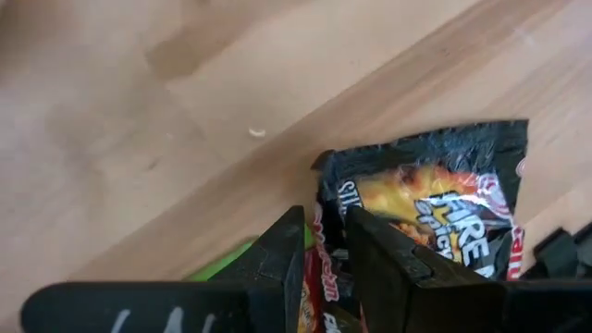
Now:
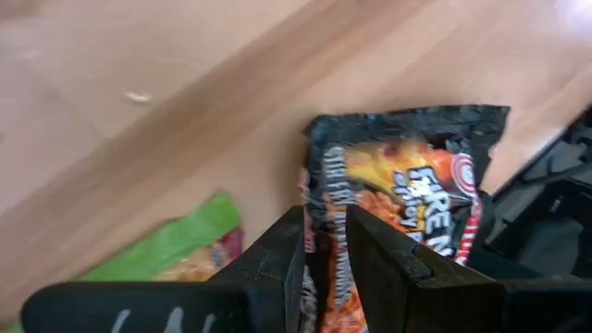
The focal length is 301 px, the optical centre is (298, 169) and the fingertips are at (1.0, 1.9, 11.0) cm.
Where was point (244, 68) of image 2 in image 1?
[340, 109]
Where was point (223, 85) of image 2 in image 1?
[322, 123]
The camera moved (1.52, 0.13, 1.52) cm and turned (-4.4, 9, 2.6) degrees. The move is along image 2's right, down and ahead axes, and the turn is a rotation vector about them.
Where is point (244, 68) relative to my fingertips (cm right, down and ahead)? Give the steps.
Same point in image 1: (340, 109)
Lens distortion: small
With the camera's turn undone = (340, 109) rotated by (4.4, -9, -2.6) degrees = (289, 84)
Shift in x = 289 - 244 = 45 px
Pixels from centre = 289 - 298 = -9 px
Depth = (focal length * move right - pixels from centre * move ahead) / shift = (301 * 1.52 - (-9) * 1.52) / 45 = (457.52 - (-13.68)) / 45 = 471.2 / 45 = 10.5 cm
Right of the camera = (x - centre x) * depth / focal length = (244 - 298) * 10.5 / 301 = -1.9 cm
Down from the camera = (y - centre y) * depth / focal length = (68 - 169) * 10.5 / 301 = -3.5 cm
From the fingertips = (right, down, depth) - fingertips = (-1.9, -3.5, 10.5) - (1.0, 1.9, 11.0) = (-2.9, -5.4, -0.5) cm
If I closed now, would that point be between the fingertips? no
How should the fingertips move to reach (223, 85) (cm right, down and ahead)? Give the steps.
Same point in image 1: (322, 123)
Lens distortion: small
With the camera's turn undone = (322, 123) rotated by (4.4, -9, -2.6) degrees = (272, 99)
Shift in x = 272 - 223 = 49 px
Pixels from centre = 272 - 298 = -26 px
Depth = (focal length * move right - pixels from centre * move ahead) / shift = (301 * 1.52 - (-26) * 1.52) / 49 = (457.52 - (-39.52)) / 49 = 497.04 / 49 = 10.1 cm
Right of the camera = (x - centre x) * depth / focal length = (223 - 298) * 10.1 / 301 = -2.5 cm
Down from the camera = (y - centre y) * depth / focal length = (85 - 169) * 10.1 / 301 = -2.8 cm
From the fingertips = (right, down, depth) - fingertips = (-2.5, -2.8, 10.1) - (1.0, 1.9, 11.0) = (-3.5, -4.7, -0.9) cm
If I closed now, would that point be between the fingertips? no
